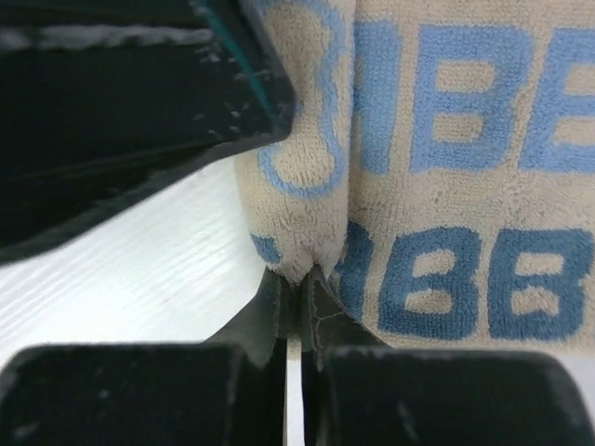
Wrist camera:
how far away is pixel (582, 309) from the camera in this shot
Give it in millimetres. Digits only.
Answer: 141
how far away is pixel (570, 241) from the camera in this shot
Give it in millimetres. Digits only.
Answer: 135
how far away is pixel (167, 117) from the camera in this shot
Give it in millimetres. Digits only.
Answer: 68
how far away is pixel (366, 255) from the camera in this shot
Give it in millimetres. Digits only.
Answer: 142
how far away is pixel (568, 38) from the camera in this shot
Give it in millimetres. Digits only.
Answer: 113
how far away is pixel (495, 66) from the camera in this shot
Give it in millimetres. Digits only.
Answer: 118
